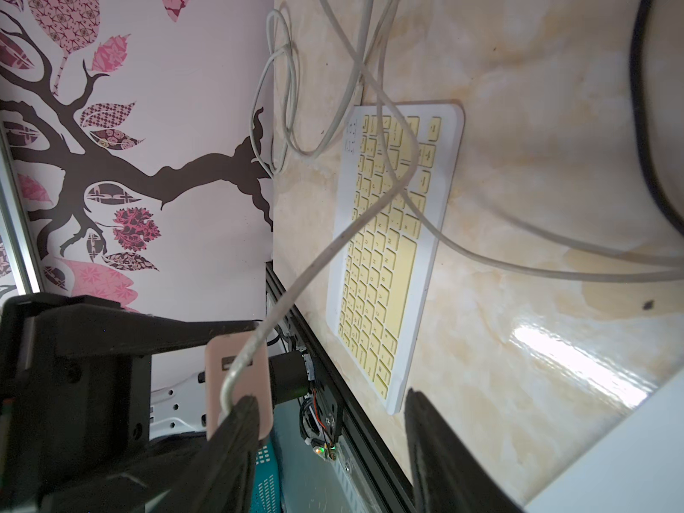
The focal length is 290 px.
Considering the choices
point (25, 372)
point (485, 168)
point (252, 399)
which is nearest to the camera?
point (252, 399)

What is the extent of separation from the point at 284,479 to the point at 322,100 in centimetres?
77.4

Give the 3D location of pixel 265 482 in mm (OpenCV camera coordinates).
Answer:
(-186, 504, 696)

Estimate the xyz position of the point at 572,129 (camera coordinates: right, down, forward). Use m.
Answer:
(0.104, -0.053, 0.133)

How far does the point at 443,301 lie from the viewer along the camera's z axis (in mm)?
211

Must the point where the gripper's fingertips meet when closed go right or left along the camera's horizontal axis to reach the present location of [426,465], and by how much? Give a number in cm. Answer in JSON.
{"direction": "right", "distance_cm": 2.7}

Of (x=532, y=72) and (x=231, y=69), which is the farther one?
(x=231, y=69)

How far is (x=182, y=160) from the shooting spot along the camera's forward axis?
0.556 m

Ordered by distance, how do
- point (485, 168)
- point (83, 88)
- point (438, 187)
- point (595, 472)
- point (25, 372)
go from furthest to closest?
point (83, 88)
point (438, 187)
point (485, 168)
point (595, 472)
point (25, 372)

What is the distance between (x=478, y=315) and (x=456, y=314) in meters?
0.017

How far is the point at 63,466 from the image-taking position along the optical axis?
11.4cm

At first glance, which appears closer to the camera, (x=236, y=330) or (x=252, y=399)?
(x=252, y=399)

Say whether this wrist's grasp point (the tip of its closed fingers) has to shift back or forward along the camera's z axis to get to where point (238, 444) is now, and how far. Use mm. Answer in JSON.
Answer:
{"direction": "back", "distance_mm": 20}

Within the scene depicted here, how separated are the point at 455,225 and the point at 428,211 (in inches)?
0.91

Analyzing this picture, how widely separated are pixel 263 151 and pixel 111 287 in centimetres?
41.1

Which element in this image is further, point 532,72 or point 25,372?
point 532,72

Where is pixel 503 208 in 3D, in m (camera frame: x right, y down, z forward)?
(0.090, -0.025, 0.165)

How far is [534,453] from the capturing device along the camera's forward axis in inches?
6.44

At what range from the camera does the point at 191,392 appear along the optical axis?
0.359 metres

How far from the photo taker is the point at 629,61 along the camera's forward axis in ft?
0.374

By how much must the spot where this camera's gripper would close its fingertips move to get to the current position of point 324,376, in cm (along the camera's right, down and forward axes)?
(-2.2, 10.5, 30.1)

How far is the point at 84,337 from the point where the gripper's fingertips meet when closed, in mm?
111

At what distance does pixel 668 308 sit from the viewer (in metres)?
0.114

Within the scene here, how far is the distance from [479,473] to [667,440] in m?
0.103

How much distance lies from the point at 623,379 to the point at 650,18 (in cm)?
13.0

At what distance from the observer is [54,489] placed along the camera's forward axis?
0.106 m

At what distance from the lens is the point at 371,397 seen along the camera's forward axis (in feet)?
1.026
